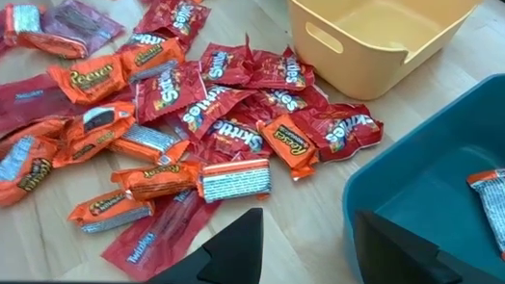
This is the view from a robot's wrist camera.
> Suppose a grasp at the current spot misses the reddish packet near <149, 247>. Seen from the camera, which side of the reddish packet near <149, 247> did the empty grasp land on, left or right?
right
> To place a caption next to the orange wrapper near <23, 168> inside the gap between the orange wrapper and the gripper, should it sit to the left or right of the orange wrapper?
right
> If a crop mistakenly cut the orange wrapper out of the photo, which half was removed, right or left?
left
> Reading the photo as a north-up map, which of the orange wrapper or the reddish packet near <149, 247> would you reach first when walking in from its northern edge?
the orange wrapper
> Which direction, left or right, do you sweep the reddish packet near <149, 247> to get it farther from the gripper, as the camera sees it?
left
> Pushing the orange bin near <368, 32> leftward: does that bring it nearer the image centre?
yes
